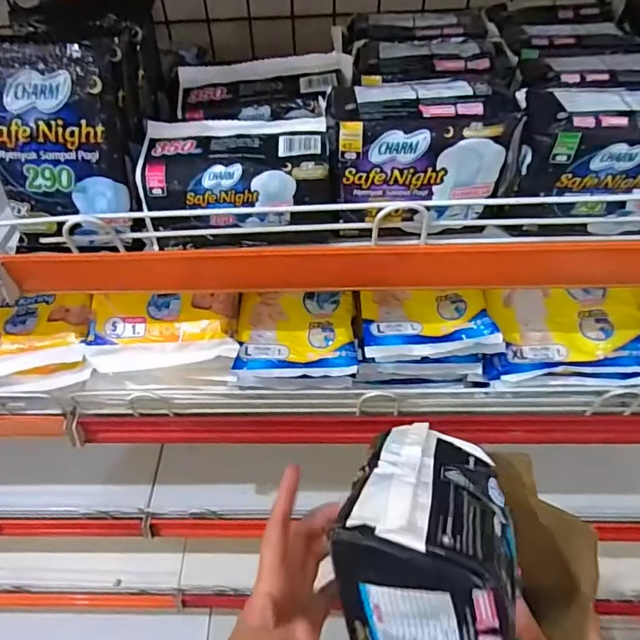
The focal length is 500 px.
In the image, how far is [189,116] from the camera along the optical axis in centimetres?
40.8

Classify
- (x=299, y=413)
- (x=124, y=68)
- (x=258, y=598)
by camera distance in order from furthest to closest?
(x=299, y=413), (x=124, y=68), (x=258, y=598)

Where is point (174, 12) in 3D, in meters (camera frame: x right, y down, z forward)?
(-0.169, -0.356, 0.565)

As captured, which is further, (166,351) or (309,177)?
(166,351)

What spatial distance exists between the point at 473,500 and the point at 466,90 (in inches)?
10.56

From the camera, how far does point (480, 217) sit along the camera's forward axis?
0.386m

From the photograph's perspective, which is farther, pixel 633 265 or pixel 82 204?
pixel 633 265

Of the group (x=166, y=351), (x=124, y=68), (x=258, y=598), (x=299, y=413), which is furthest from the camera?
(x=299, y=413)

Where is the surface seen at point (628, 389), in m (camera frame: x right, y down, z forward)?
(0.297, 0.067, 0.498)

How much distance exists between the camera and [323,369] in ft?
1.542

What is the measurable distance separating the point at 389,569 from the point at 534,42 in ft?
1.406

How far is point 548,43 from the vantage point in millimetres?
429

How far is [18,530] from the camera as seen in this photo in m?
0.760

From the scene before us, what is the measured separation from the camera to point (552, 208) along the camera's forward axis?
37.7 centimetres

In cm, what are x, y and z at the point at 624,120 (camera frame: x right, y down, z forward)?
(19.9, -13.1, 33.5)

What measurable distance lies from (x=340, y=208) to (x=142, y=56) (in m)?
0.214

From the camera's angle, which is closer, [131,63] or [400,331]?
[131,63]

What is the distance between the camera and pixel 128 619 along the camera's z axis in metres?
1.206

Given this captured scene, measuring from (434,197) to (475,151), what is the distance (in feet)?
0.134

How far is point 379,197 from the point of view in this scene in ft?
1.212

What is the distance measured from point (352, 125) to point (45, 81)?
0.212m

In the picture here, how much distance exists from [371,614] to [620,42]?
0.488 meters

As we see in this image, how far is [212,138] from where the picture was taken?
0.375 meters
